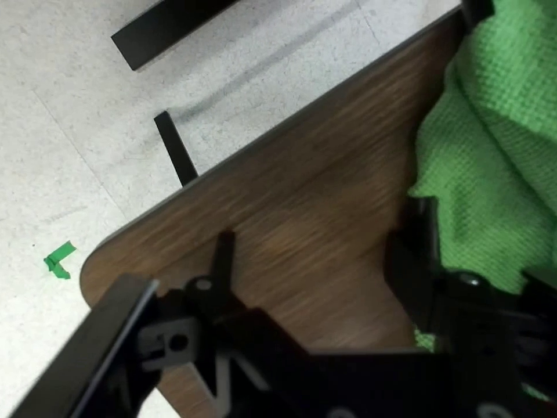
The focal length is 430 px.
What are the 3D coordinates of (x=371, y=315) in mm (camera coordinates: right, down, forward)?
(38, 44, 179)

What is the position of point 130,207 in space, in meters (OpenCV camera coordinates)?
(-0.303, -0.003, 0.852)

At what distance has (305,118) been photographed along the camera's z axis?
159 mm

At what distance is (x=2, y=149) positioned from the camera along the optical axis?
798mm

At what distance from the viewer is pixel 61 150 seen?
81.3cm

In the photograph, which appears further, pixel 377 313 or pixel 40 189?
pixel 40 189

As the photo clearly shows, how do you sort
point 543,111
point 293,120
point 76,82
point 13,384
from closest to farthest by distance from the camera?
point 543,111, point 293,120, point 76,82, point 13,384

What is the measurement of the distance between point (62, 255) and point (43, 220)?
8.1 centimetres

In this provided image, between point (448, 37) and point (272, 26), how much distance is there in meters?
0.707

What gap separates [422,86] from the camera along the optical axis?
15.9 centimetres

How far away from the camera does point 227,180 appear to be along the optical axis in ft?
0.526

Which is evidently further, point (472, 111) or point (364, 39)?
point (364, 39)

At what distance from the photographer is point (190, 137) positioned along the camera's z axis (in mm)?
834

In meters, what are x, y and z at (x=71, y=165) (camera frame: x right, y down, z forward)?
(-0.414, -0.088, 0.821)

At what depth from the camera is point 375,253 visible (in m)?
0.172

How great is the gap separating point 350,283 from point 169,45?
72.9 cm

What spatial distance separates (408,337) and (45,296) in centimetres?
89.4

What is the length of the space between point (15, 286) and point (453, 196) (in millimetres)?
952

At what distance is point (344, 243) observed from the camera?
17.0 centimetres

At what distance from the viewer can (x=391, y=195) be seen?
0.168 meters

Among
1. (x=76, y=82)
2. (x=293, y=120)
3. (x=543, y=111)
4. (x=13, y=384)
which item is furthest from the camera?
(x=13, y=384)

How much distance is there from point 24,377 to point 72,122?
58.1 centimetres

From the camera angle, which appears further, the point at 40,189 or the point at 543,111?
the point at 40,189
